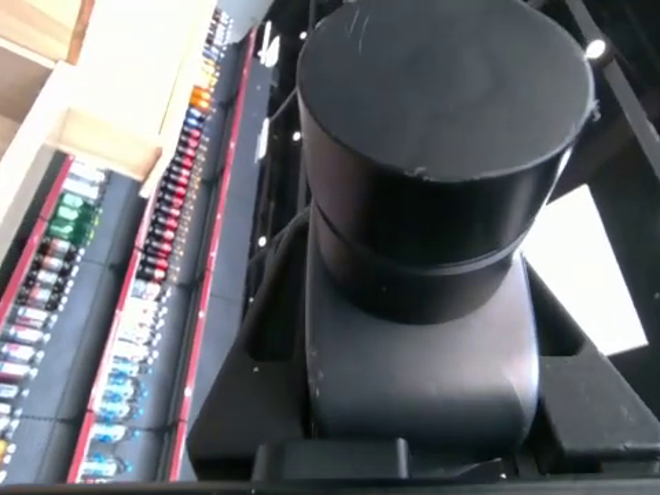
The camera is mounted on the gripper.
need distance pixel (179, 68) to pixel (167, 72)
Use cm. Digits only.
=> 4.3
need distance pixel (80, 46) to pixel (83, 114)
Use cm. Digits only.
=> 14.0
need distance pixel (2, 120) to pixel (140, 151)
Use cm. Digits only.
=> 21.2
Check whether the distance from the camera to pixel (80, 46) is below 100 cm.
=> Yes.
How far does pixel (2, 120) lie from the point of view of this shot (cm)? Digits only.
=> 75.9
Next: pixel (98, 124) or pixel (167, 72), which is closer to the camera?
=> pixel (98, 124)
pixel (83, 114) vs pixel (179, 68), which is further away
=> pixel (179, 68)
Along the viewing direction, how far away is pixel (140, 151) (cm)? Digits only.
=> 83.9
